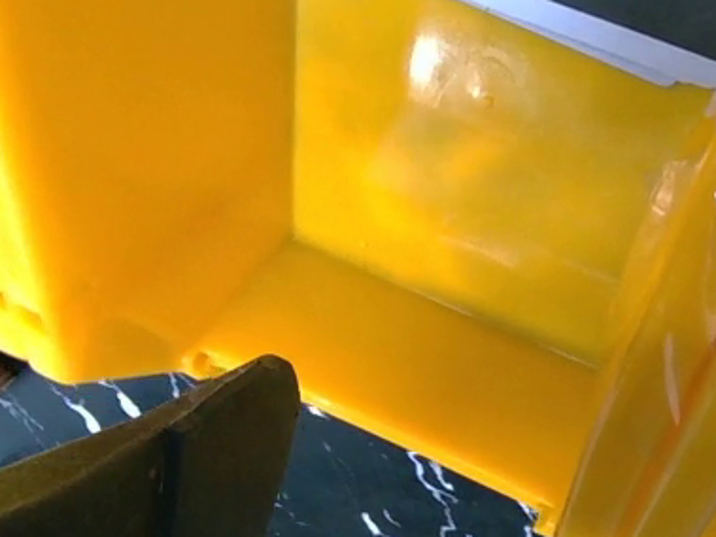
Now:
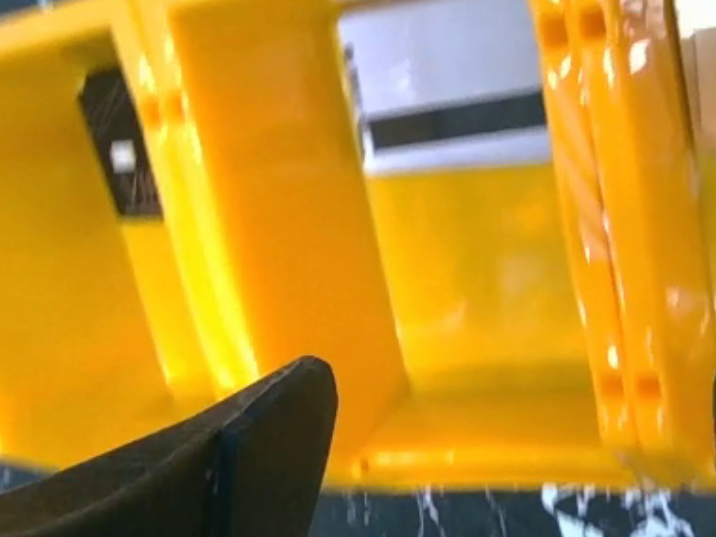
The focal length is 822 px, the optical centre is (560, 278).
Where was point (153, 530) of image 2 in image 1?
on the gripper
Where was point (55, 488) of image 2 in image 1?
on the gripper
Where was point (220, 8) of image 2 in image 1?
out of view
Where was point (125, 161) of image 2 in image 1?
out of view
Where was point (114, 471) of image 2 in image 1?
on the gripper
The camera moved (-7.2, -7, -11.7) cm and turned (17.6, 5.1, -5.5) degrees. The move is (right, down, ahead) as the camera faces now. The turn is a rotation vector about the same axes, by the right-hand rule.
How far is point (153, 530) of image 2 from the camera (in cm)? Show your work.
Same point in image 1: it moves with the camera, so can't triangulate
Depth by eye ≈ 8.4 cm
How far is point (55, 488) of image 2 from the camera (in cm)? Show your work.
Same point in image 1: it moves with the camera, so can't triangulate
Depth by eye ≈ 8.6 cm
